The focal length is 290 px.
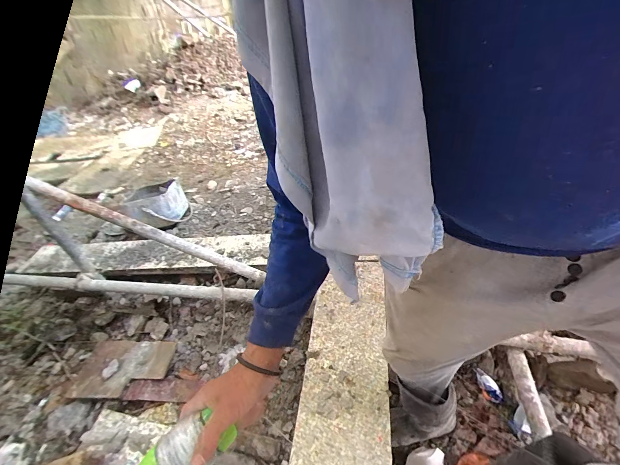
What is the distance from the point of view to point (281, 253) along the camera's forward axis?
406mm

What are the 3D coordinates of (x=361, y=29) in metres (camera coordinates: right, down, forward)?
(0.026, -0.101, 0.145)

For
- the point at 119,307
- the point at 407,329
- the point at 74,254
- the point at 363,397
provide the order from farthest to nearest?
the point at 119,307
the point at 74,254
the point at 363,397
the point at 407,329

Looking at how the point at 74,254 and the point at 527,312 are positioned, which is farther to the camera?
the point at 74,254

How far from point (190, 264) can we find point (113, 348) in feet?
1.487

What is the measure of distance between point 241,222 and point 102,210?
0.690 meters

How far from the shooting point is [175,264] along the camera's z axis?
1.403m

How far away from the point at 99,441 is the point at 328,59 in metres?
1.380

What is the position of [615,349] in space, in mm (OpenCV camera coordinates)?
(327, 125, 314)

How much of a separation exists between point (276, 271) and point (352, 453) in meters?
0.628

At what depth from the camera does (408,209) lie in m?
0.188

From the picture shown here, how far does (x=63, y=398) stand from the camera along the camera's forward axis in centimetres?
115.3

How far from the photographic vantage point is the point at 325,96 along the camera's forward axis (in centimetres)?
16.8

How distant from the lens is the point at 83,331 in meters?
1.352

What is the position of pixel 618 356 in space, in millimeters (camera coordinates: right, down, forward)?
(328, 132, 312)

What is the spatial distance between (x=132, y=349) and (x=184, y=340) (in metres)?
0.205

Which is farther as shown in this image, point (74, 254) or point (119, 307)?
point (119, 307)

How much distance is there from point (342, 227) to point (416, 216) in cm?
5.3

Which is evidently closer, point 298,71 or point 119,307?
point 298,71

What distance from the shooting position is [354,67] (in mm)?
153

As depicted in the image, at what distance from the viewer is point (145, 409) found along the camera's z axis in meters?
1.075

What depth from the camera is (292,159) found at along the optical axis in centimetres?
20.5

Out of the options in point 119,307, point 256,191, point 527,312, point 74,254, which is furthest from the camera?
point 256,191
